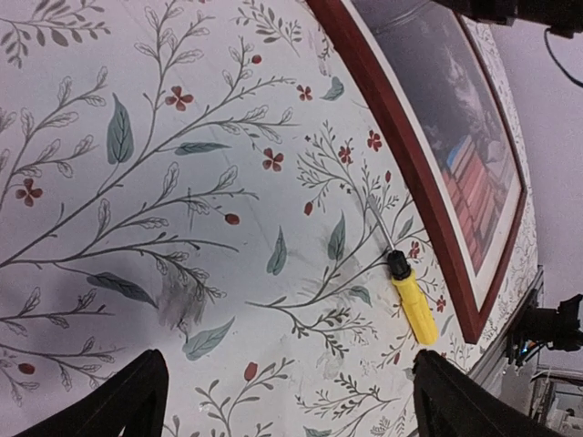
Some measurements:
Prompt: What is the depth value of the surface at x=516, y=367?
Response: 43.5 centimeters

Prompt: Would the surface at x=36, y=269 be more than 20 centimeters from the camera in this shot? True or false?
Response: false

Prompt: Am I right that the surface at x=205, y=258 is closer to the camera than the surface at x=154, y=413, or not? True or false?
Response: false

